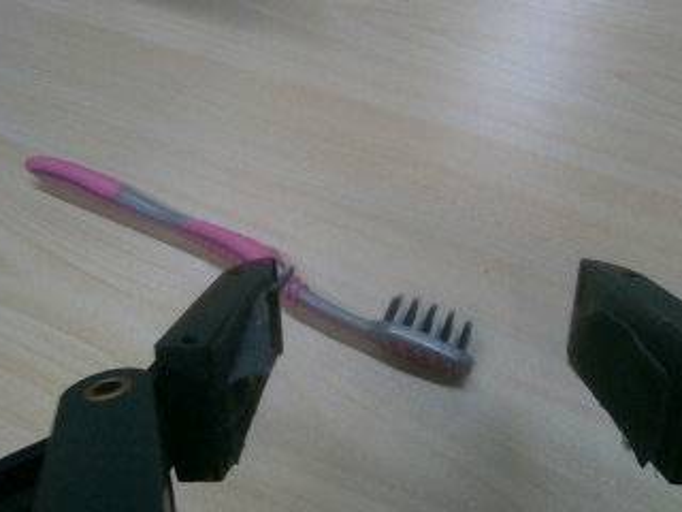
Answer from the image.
Does the camera see pixel (96, 33) at a greater distance than the toothbrush bristles seen at (427, 321)? True or false?

true

Does the camera see pixel (15, 297) at a greater distance than pixel (668, 54)? True or false?

false

What is the distance between the camera and pixel (128, 304) in inches? Leave out the unit.

6.6

How far does the camera sit from pixel (199, 252) in inches? Leave out the unit.

6.9

Please report the distance between the lens and pixel (346, 267). (in inches) Leave out the unit.

6.5

Is pixel (293, 304) more than 20in from where the picture was taken? True or false?

false

Estimate the true distance between pixel (668, 54) and pixel (346, 267). (in inches) Leave out the unit.

7.4

